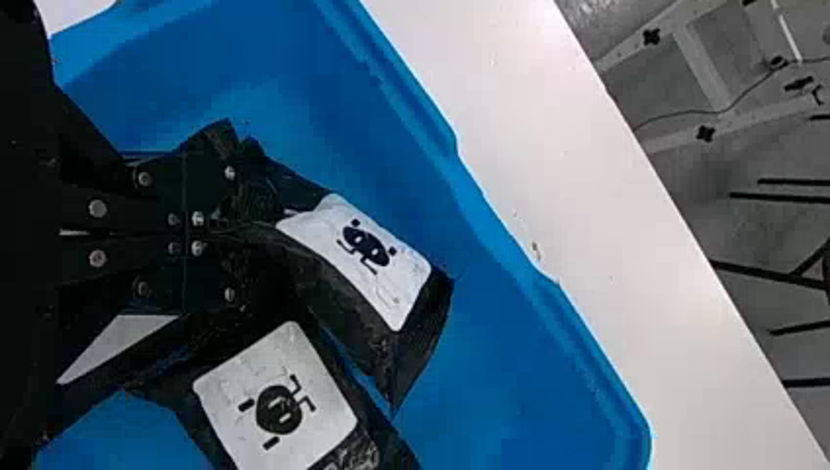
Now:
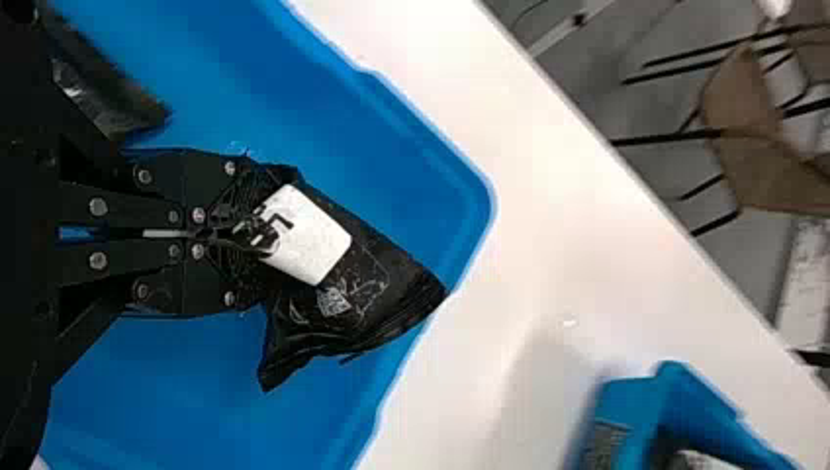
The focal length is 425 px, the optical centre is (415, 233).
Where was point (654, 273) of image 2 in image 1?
out of view
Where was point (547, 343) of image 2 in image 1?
out of view
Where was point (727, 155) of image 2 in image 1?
out of view
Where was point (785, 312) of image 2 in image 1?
out of view
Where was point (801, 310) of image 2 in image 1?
out of view
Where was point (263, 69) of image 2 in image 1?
[424, 238]
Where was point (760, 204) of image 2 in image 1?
out of view
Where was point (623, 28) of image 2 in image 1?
[742, 140]
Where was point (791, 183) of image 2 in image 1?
out of view
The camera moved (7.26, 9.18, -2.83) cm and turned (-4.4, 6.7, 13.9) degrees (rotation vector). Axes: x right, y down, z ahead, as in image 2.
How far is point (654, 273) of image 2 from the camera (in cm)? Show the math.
Match in image 1: out of view, so can't triangulate
Depth ≈ 47.1 cm
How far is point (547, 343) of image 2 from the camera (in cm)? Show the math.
Match in image 1: out of view, so can't triangulate
Depth ≈ 38.9 cm
